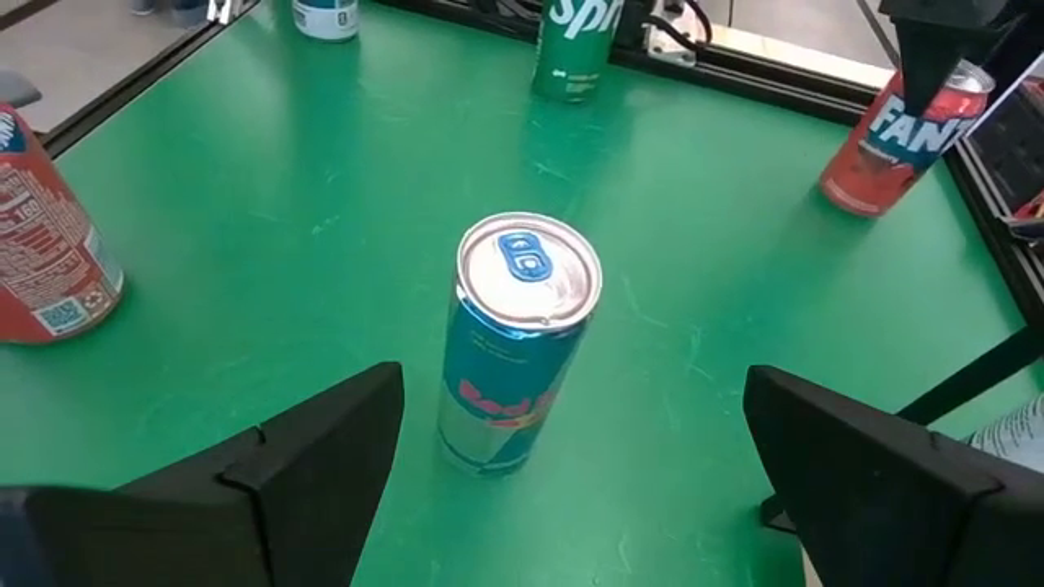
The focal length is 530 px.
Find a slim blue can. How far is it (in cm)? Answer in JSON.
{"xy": [519, 333], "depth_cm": 17.1}
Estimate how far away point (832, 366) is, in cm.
35.4
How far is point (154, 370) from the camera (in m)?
0.27
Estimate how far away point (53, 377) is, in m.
0.26
